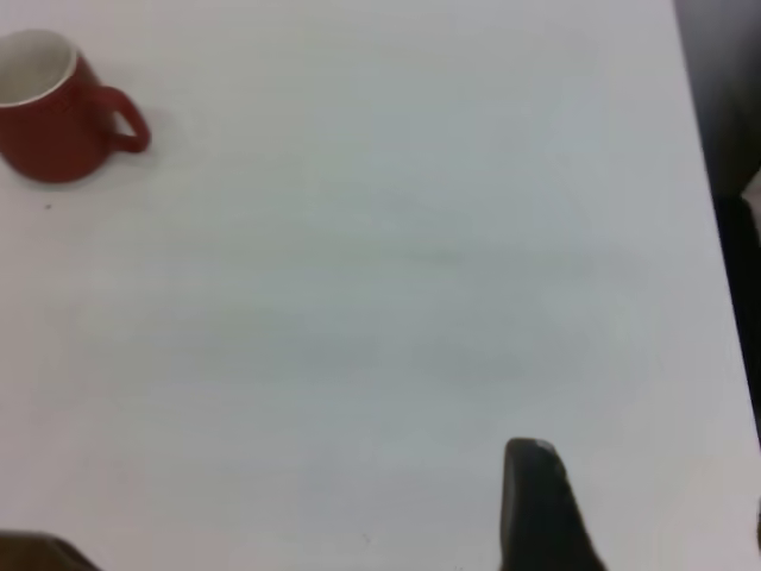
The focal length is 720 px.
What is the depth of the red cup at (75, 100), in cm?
55.8
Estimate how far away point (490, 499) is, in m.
0.457
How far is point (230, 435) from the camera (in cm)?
48.1
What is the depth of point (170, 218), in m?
0.566
